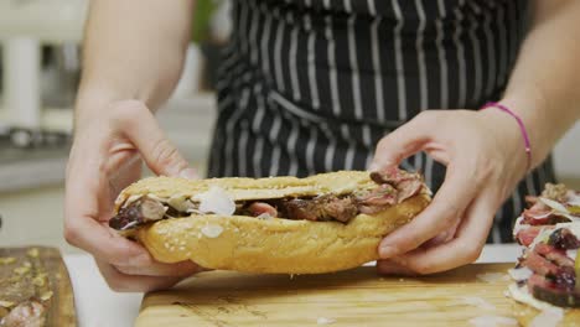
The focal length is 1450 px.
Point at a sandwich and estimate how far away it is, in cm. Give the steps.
Location: (270, 219)
Edges: (109, 224), (426, 204)
Size in pixels = sqrt((426 - 109)**2 + (224 - 204)**2) = 318 px
Real size ~ 22.4 cm
Distance from the camera = focal length * real size / size in pixels = 1450 * 22.4 / 318 = 102.1 cm
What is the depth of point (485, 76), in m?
1.306
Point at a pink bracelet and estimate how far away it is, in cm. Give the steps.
Location: (521, 126)
Edges: (495, 102), (531, 165)
Size in pixels = sqrt((531 - 495)**2 + (165 - 102)**2) = 73 px
Real size ~ 5.8 cm
Distance from the camera = focal length * real size / size in pixels = 1450 * 5.8 / 73 = 115.2 cm
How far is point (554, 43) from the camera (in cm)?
122.3
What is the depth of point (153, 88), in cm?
119.6
